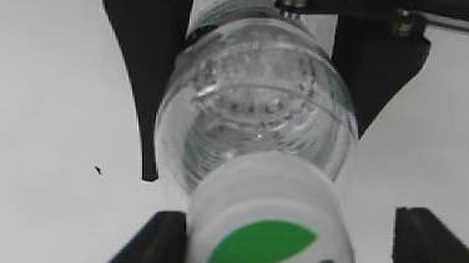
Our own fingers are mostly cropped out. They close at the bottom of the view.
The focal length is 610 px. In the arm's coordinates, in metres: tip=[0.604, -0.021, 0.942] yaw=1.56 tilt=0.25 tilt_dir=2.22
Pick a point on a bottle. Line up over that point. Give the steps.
Bottle: at (257, 121)
Spot straight below the gripper: (295, 257)
Offset right in the picture ≈ -0.001 m
Offset up in the picture ≈ 0.017 m
Picture right, in the arm's axes = (cos(yaw), sin(yaw)) = (cos(1.56), sin(1.56)) = (0.011, 1.000)
Picture up, in the arm's axes = (-sin(yaw), cos(yaw)) = (-1.000, 0.011)
Move = offset right * picture right + offset up * picture up = -0.001 * (0.011, 1.000) + 0.017 * (-1.000, 0.011) = (-0.017, -0.001) m
Target = tip + move = (0.604, -0.021) + (-0.017, -0.001) = (0.587, -0.022) m
Length of the move = sqrt((-0.017)^2 + (-0.001)^2) = 0.017 m
Lined up already (within 0.02 m)? 0.017 < 0.02, so yes
